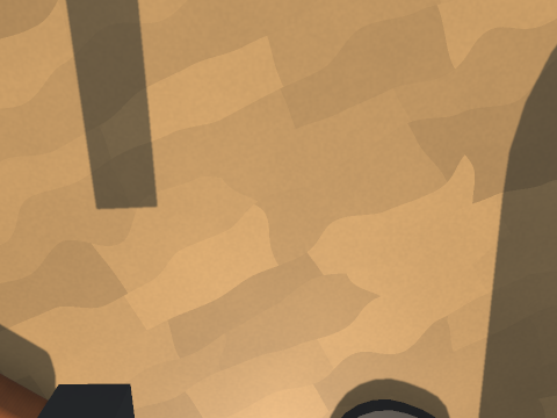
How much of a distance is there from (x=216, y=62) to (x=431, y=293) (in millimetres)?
57

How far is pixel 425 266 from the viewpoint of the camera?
0.101m

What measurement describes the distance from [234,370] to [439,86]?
0.066 m

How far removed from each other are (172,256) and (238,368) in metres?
0.027

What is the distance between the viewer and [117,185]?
0.096 m

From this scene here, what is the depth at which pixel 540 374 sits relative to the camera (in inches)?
4.26

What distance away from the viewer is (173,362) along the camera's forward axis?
10.8cm

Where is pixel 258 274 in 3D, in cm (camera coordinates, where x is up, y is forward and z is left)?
(-1.2, 10.2, 0.4)

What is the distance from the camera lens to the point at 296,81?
90 millimetres

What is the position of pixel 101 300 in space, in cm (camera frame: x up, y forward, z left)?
(-1.7, 10.4, 3.3)

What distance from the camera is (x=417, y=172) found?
9.5 cm

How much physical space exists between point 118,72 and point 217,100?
0.054ft

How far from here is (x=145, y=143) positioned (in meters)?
0.094

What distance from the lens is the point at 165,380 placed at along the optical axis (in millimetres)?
109

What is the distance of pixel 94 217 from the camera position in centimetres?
9.8

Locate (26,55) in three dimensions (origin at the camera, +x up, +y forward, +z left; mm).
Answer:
(25, 89, 40)

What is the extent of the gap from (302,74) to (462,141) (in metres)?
0.030
